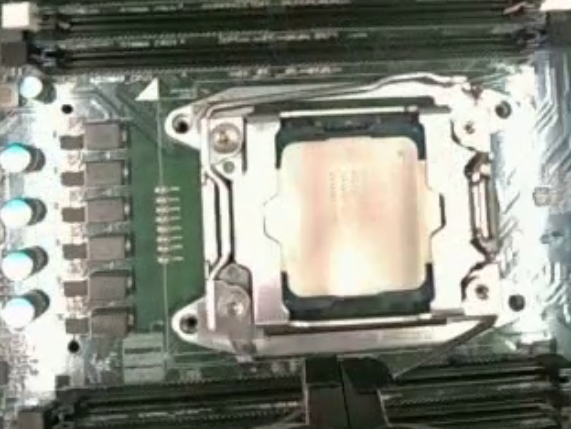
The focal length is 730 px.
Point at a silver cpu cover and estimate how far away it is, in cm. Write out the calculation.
Position in the image: (350, 197)
Opposite edges: (204, 225), (497, 205)
Span in the image = √((497 − 204)² + (225 − 205)²) = 294 px
True span ≈ 8.3 cm
Depth = focal length × true span / span in the image = 730 × 8.3 / 294 = 20.6 cm
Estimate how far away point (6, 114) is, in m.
0.205
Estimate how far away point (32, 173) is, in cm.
20.4
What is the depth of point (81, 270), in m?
0.202
